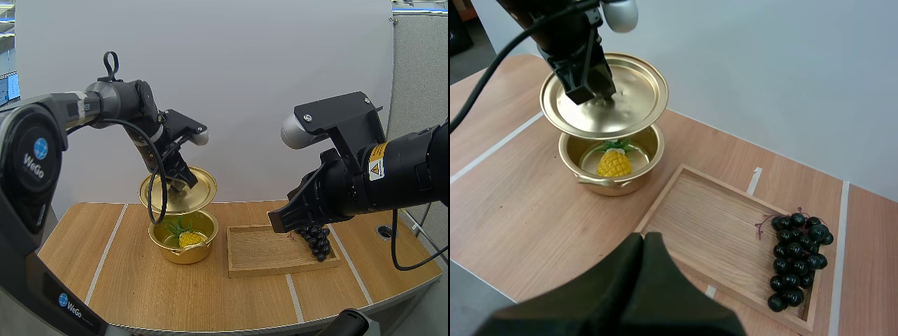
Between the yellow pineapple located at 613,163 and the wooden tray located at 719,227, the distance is 19.5cm.
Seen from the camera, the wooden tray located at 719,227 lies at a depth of 43.1cm.
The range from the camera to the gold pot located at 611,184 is 38.3cm.
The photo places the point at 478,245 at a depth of 38.2cm.
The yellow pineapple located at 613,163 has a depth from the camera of 43.2cm.
